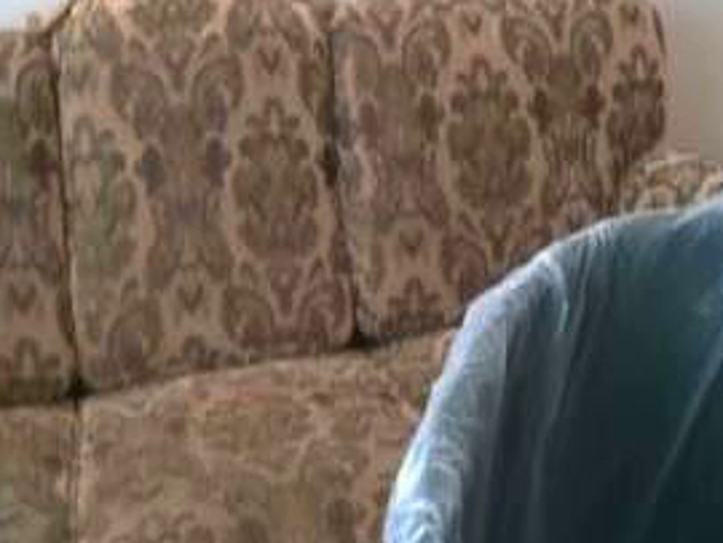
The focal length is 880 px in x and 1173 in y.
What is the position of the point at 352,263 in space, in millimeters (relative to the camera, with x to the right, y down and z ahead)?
(-21, -13, 1737)

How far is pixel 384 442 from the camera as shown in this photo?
1.316 metres

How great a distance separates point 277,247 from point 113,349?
336 millimetres

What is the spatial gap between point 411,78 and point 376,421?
0.588 metres

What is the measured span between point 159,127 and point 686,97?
1397mm

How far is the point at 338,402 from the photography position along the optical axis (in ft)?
4.785

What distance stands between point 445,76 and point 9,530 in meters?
1.038

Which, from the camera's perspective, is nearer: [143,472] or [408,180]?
[143,472]

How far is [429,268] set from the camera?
1748 mm

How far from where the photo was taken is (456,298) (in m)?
1.727

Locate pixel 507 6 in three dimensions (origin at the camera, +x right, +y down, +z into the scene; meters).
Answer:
(0.301, -0.414, 1.819)

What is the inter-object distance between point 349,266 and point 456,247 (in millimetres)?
218

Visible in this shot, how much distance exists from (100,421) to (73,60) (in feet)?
1.683

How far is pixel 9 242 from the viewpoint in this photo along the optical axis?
1.552 m

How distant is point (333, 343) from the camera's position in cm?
171.6

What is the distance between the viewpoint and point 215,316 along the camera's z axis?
5.399 feet

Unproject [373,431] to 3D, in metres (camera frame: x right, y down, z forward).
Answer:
(0.017, 0.187, 1.355)

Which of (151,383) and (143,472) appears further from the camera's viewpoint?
(151,383)

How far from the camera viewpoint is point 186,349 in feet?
5.340

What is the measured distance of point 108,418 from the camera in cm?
147.5
